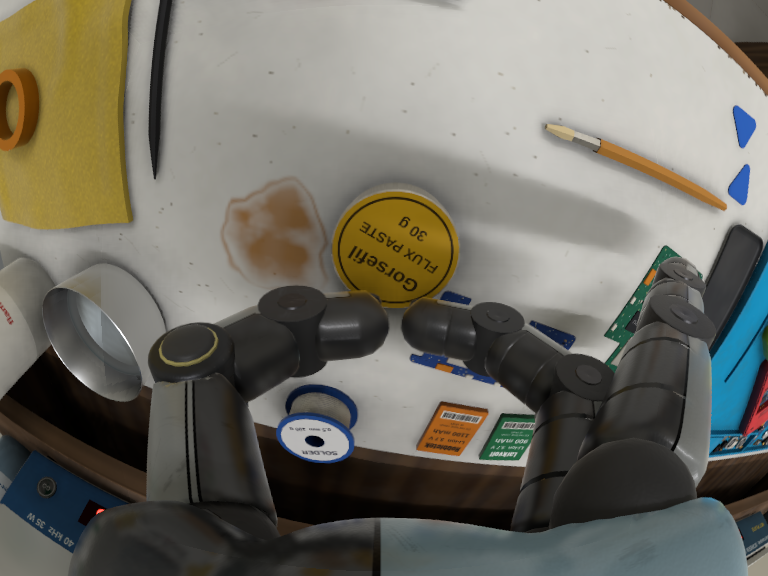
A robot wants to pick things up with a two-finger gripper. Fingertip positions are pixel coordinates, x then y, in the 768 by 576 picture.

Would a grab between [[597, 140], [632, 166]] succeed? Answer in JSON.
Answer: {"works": false, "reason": "too_narrow"}

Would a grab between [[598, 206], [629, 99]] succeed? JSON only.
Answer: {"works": true}

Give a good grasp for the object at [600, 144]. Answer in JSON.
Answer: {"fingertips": [[643, 196], [660, 142]]}

